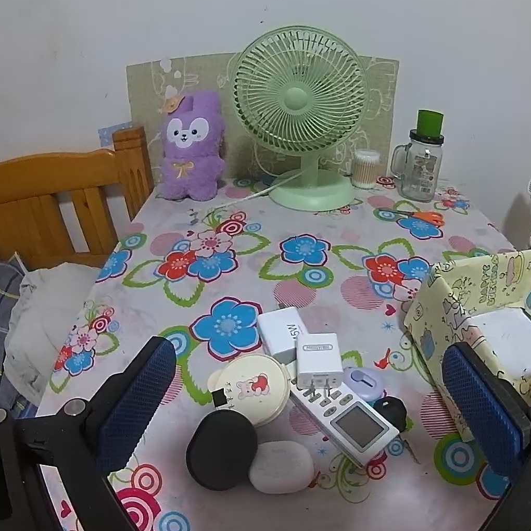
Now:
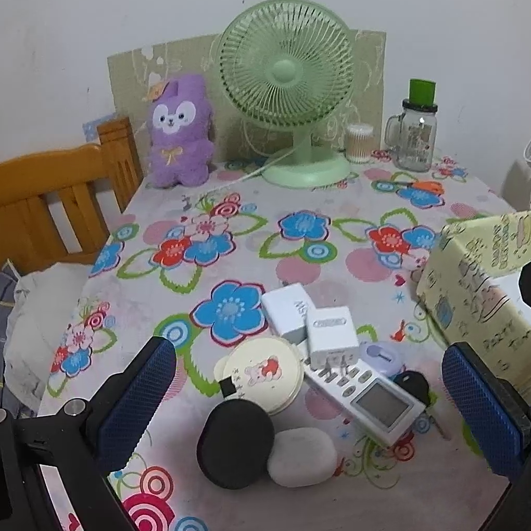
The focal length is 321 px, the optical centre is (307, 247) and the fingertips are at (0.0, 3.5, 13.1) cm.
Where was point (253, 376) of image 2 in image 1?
[243, 390]
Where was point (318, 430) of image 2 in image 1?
[298, 444]
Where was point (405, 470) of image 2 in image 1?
[376, 487]
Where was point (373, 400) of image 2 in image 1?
[351, 422]
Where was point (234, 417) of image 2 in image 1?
[223, 425]
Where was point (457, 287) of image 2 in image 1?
[440, 322]
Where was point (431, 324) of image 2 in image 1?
[415, 354]
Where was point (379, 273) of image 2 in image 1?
[372, 301]
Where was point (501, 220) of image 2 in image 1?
[491, 260]
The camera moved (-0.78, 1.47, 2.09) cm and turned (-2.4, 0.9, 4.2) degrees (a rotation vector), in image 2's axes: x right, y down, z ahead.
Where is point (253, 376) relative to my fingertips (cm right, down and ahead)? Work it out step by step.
Match in image 1: (243, 390)
Lens distortion: too large to triangulate
Depth ≈ 24.9 cm
Right of the camera ≈ -4.5 cm
Down from the camera ≈ 10.7 cm
From the fingertips = (right, down, depth) - fingertips = (-4.5, 10.7, 24.9) - (0.0, 3.5, 13.1) = (-4.5, 7.2, 11.8) cm
Is that point where the fingertips would close? no
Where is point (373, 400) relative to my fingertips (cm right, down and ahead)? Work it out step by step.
Match in image 1: (351, 422)
Lens distortion: noticeable, but triangulation still works here
With the camera's turn undone = (351, 422) rotated by (2.4, -0.9, -4.2) degrees = (357, 401)
Parallax in x = 357 - 373 = -16 px
Pixels from centre = 357 - 307 = 50 px
Depth = (focal length · move right - pixels from centre · move ahead) / parallax = (321 · (-0.78) - 50 · 2.09) / (-16) = (-250.38 - 104.5) / (-16) = -354.88 / (-16) = 22.2 cm
Right of the camera ≈ 5.0 cm
Down from the camera ≈ 11.8 cm
From the fingertips = (right, down, depth) - fingertips = (5.0, 11.8, 22.2) - (0.0, 3.5, 13.1) = (5.0, 8.3, 9.1) cm
Is that point where the fingertips would close? no
